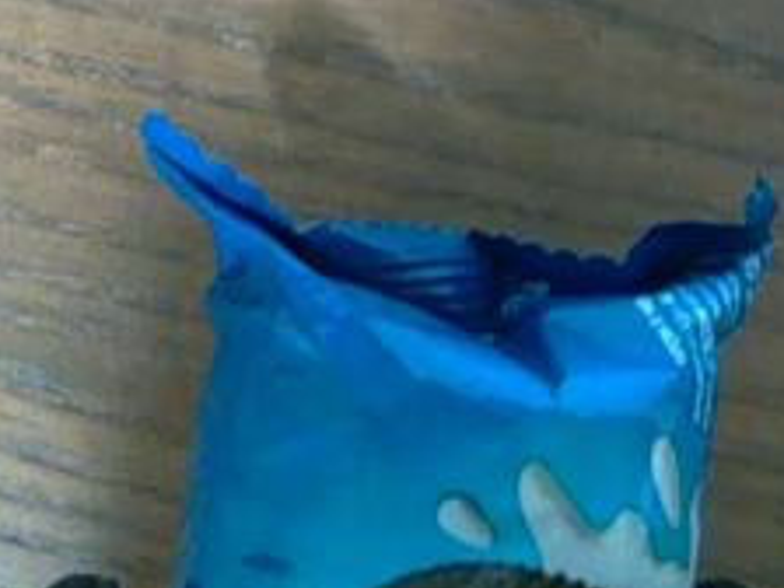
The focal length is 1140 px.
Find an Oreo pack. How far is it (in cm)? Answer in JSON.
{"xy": [456, 428], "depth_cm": 8.3}
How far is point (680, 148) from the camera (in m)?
0.12
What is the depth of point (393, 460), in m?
0.08
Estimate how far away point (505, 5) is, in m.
0.13
